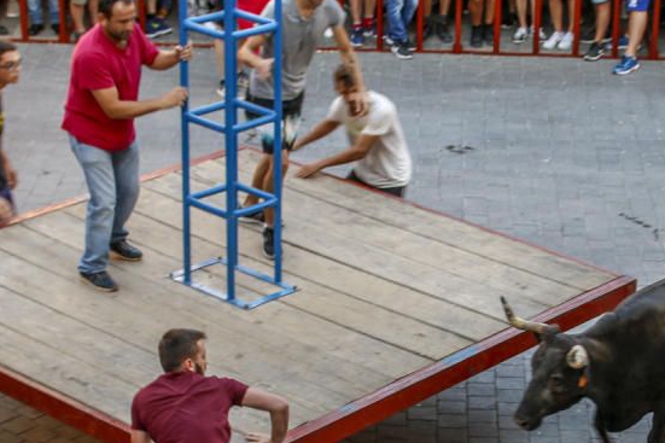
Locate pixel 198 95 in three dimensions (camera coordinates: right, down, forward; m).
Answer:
(-1.20, -1.13, 14.63)

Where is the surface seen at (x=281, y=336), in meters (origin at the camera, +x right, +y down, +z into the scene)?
(-0.27, 0.61, 8.59)

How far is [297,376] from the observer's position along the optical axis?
814cm

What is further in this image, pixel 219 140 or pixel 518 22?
pixel 518 22

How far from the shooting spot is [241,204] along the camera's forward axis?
1043 centimetres

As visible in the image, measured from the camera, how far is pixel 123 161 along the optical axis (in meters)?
9.08

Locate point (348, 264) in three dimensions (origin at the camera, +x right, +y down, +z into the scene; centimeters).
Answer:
(9, 25, 944)

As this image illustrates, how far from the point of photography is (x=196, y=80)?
49.5 feet

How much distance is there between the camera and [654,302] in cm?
822

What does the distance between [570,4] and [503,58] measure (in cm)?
86

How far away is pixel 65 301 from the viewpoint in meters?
8.91

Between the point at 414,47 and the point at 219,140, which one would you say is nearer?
the point at 219,140

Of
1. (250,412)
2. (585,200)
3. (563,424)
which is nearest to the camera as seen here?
(250,412)

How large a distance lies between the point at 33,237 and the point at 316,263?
5.63ft

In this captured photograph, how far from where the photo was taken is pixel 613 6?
15.5m

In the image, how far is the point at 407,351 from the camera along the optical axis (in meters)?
8.44

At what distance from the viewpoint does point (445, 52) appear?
15800 mm

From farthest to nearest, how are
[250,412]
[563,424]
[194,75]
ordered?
[194,75] > [563,424] > [250,412]

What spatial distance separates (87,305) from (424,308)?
1.84 meters

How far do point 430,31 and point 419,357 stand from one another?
826 centimetres

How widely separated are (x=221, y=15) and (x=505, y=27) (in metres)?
8.84

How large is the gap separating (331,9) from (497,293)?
2.00 meters

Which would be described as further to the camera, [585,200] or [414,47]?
[414,47]
